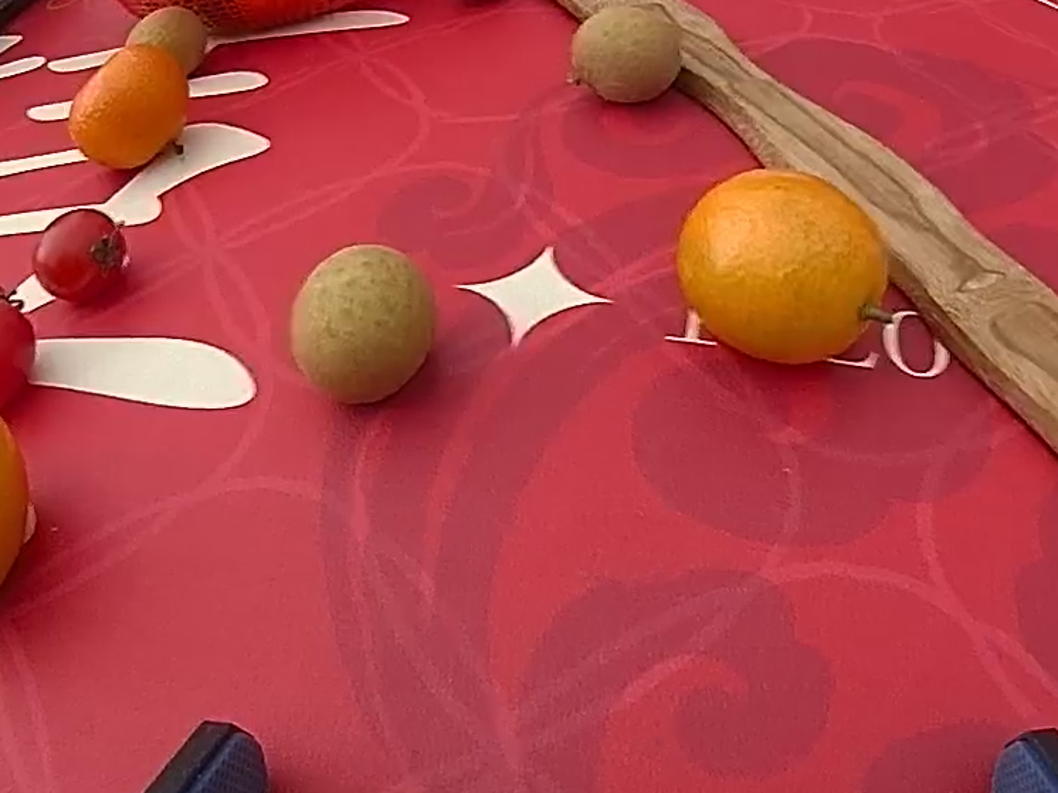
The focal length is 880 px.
Tell me how wide the tangerine near <779, 264> is. (Unit: m) Return JSON.
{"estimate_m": 0.036}
Would the kiwi near <362, 322> go between two walls 0.05m apart? Return JSON.
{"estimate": true}
